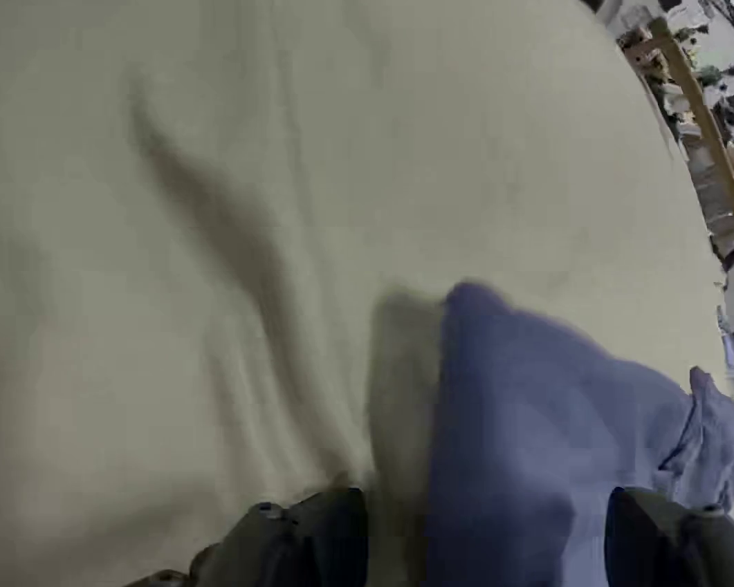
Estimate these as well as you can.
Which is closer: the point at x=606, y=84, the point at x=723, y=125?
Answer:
the point at x=606, y=84
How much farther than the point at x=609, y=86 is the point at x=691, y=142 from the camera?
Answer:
270.4 centimeters
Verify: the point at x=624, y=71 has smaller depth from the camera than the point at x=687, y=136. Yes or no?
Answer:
yes
